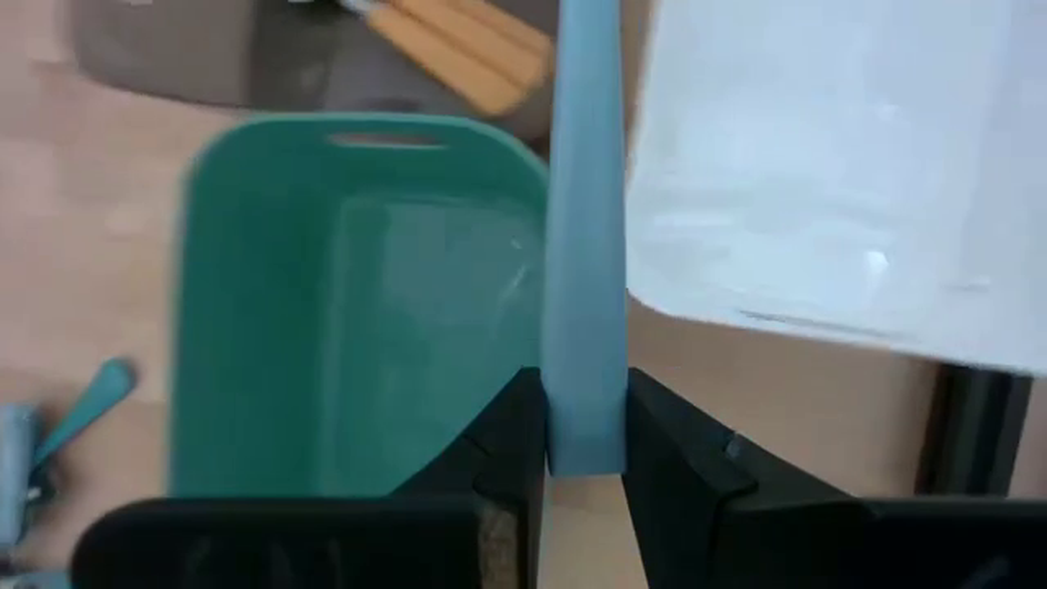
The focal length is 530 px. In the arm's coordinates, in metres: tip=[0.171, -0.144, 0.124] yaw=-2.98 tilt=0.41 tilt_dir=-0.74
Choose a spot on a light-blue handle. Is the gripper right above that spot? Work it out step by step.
Light-blue handle: at (584, 229)
Spot straight below the gripper: (577, 388)
Gap right in the picture ≈ 0.003 m
Gap up in the picture ≈ 0.031 m
Picture right, in the arm's axes = (cos(yaw), sin(yaw)) = (cos(-2.98), sin(-2.98)) = (-0.987, -0.161)
Picture up, in the arm's axes = (-sin(yaw), cos(yaw)) = (0.161, -0.987)
Move = gap right × picture right + gap up × picture up = 0.003 × (-0.987, -0.161) + 0.031 × (0.161, -0.987) = (0.002, -0.031) m
Target = tip + move = (0.171, -0.144) + (0.002, -0.031) = (0.173, -0.175) m
Length of the move = √(0.002² + (-0.031)²) = 0.031 m
Lined up (within 0.02 m)? 0.031 ≥ 0.02, so no
